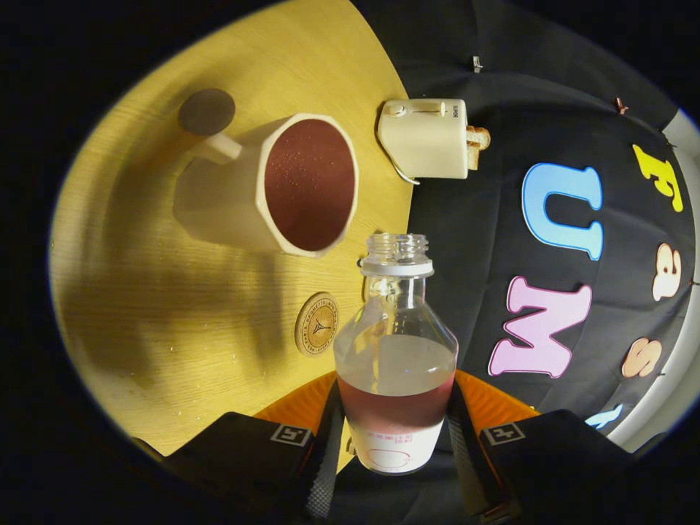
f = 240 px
<question>how far is it the small round cork coaster at x=316, y=324 to the cream toaster at x=427, y=139
Answer in a sentence.</question>
<answer>It's about 0.36 m.</answer>
<question>how far is it the surface at x=342, y=410 to the surface at x=523, y=291
Answer in a sentence.</question>
<answer>It's about 0.64 m.</answer>
<question>how far is it the surface at x=380, y=434 to the surface at x=310, y=418
Answer in a sentence.</question>
<answer>It's about 0.04 m.</answer>
<question>how far is it the surface at x=521, y=278 to the surface at x=249, y=356
Answer in a sentence.</question>
<answer>It's about 0.65 m.</answer>
<question>In this picture, how far from the camera is the cream toaster at x=427, y=139? Tell me briefly.</question>
<answer>0.32 m, roughly.</answer>
<question>From the camera, how far is the small round cork coaster at x=316, y=324? Tell me briefly.</question>
<answer>About 0.30 m from the camera.</answer>
